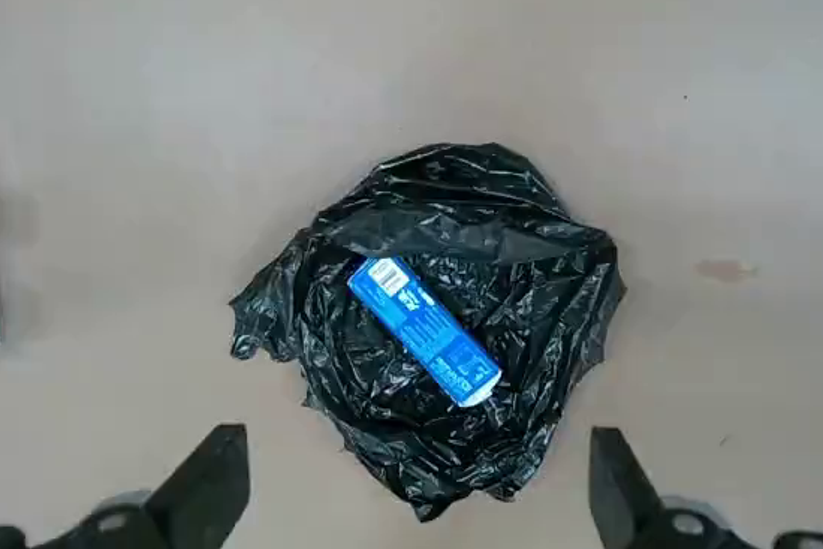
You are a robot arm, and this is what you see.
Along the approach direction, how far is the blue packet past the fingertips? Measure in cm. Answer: 42.0
